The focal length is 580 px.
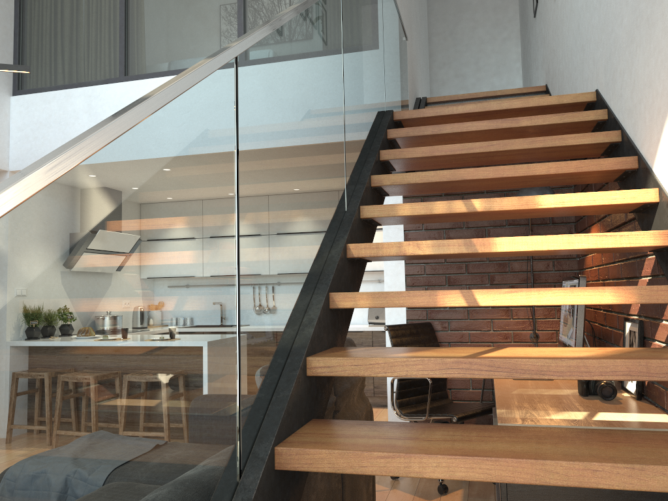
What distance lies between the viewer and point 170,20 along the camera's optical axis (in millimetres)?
5038

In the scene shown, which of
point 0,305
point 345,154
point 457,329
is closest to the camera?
point 0,305

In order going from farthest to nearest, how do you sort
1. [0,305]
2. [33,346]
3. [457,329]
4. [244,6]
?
[244,6]
[457,329]
[33,346]
[0,305]

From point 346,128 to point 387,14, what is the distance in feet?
5.30

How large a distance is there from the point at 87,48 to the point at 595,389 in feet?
16.3

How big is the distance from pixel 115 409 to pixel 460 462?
722 millimetres

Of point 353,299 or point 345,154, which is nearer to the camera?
point 353,299

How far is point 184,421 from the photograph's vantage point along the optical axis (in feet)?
3.35

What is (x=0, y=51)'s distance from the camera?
5267mm

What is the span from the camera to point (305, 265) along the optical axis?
175 cm

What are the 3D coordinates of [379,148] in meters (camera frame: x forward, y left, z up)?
(2.85, -0.22, 0.50)

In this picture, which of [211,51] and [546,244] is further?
[211,51]

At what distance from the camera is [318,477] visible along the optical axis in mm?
2044

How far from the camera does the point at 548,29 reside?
5.01 metres

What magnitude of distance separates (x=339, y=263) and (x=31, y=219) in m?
1.34

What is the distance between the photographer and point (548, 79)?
205 inches

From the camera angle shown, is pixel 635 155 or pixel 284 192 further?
pixel 635 155

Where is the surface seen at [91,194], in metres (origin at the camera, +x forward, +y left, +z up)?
(0.80, 0.34, 0.08)

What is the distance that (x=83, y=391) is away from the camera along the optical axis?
2.52 ft

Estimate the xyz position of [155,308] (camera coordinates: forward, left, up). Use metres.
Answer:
(0.94, 0.29, -0.09)

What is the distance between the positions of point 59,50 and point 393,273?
3712 mm

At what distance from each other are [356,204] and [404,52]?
250 centimetres

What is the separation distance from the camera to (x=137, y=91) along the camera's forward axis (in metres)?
5.02
